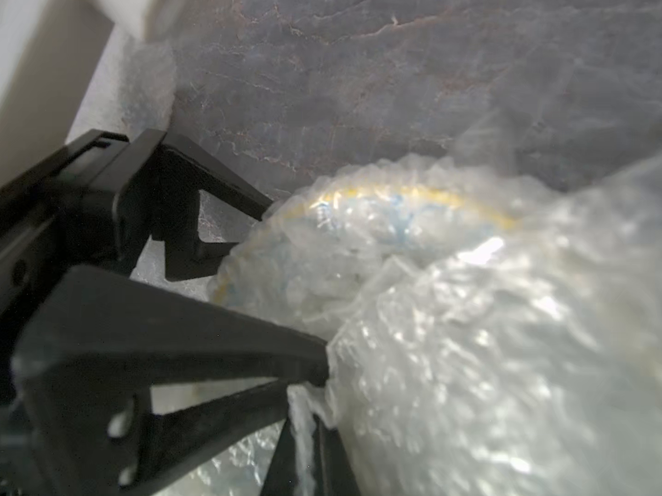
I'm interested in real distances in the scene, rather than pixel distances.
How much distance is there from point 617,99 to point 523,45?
0.041m

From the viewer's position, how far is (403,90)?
0.158m

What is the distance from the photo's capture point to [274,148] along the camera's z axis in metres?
0.189

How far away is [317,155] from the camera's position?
0.567ft

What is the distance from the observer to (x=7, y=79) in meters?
0.067

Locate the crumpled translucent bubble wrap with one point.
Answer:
[521,361]

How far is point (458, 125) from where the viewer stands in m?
0.141

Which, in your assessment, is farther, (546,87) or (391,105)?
(391,105)

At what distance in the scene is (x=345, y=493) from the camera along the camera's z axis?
6.5 centimetres

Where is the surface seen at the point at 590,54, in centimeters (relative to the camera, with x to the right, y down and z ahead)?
(9.7, -6.8, 12.5)

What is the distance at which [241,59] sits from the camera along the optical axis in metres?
0.226

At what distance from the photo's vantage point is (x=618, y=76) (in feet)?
0.392

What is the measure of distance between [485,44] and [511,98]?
0.029 m

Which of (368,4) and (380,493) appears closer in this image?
(380,493)

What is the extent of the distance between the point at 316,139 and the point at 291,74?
5.3 centimetres

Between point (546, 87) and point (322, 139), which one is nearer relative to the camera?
point (546, 87)

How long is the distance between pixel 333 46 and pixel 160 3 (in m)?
0.131

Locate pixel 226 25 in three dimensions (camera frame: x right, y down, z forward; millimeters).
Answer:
(-85, -166, 245)
